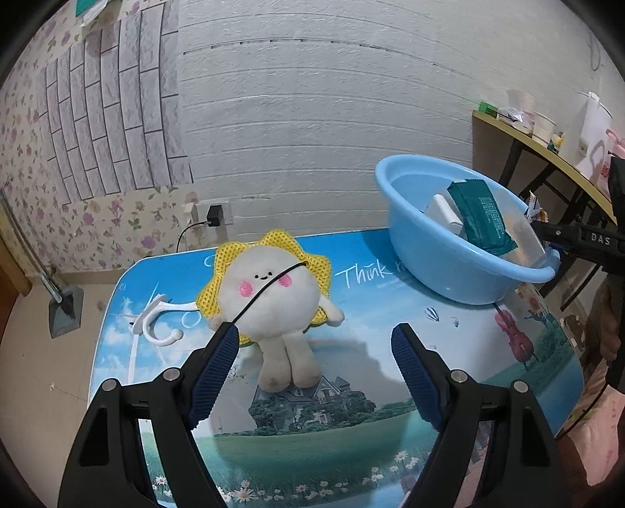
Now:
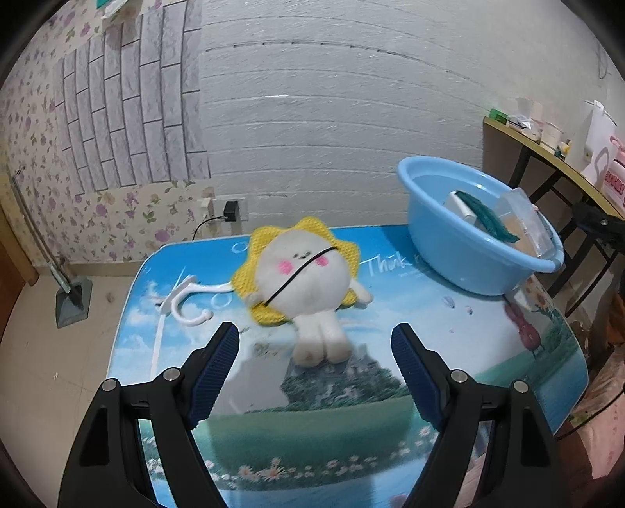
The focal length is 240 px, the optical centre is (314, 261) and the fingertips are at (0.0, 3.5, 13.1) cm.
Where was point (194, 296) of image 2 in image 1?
[166, 314]
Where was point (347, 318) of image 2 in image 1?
[318, 337]
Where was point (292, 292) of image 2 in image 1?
[254, 315]
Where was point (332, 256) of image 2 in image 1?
[298, 274]
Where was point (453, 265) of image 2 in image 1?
[436, 275]
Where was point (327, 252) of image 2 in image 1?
[293, 270]
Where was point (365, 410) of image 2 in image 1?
[336, 434]
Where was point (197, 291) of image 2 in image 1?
[168, 310]
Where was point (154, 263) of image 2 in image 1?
[129, 280]
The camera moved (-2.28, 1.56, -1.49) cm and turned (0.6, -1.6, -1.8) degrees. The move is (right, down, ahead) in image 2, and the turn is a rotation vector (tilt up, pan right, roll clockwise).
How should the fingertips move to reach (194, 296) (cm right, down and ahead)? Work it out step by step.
In image 1: (166, 314)
Lens distortion: too large to triangulate
Depth ≈ 22.5 cm
Right of the camera ≈ -12.4 cm
Down from the camera ≈ 3.6 cm
Offset = (right, down, depth) - fingertips = (-12.4, 3.6, 22.5) - (0.0, 3.5, 13.1) = (-12.4, 0.1, 9.4) cm
Between the fingers? no
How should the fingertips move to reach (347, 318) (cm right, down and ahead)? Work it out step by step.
In image 1: (318, 337)
Lens distortion: small
With the camera's turn undone = (318, 337) rotated by (-0.6, 1.6, 1.8) degrees = (322, 340)
Shift in x = 322 - 347 = -25 px
Pixels from centre = 322 - 314 = 8 px
Depth = (focal length × move right - pixels from centre × move ahead) / shift = (240 × (-2.28) - 8 × (-1.49)) / (-25) = (-547.2 - (-11.92)) / (-25) = -535.28 / (-25) = 21.4 cm
Right of the camera = (x - centre x) × depth / focal length = (347 - 314) × 21.4 / 240 = 2.9 cm
Down from the camera = (y - centre y) × depth / focal length = (318 - 261) × 21.4 / 240 = 5.1 cm
Offset = (right, down, depth) - fingertips = (2.9, 5.1, 21.4) - (0.0, 3.5, 13.1) = (2.9, 1.6, 8.3) cm
Between the fingers? no
